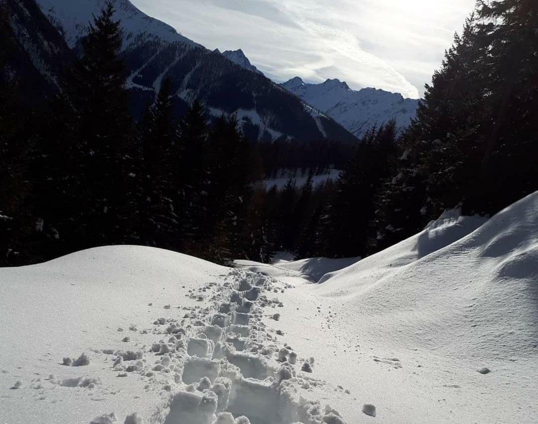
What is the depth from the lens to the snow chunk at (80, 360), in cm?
390.0
